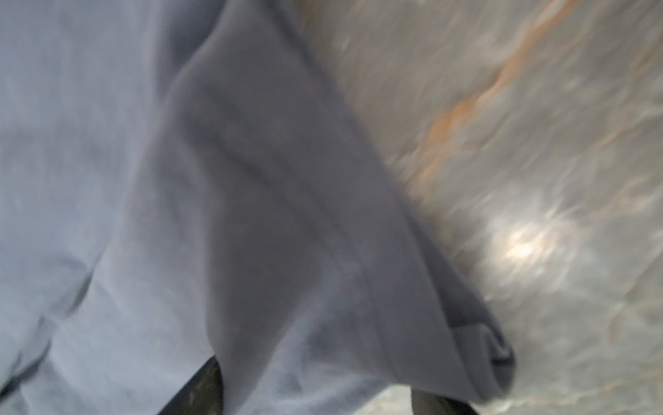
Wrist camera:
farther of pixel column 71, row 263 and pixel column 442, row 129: pixel column 71, row 263
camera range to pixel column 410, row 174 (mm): 78
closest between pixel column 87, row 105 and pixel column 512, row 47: pixel column 512, row 47
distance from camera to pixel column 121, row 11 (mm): 80
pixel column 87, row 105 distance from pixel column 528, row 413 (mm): 177
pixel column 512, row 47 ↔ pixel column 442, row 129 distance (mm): 22
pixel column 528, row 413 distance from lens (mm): 90
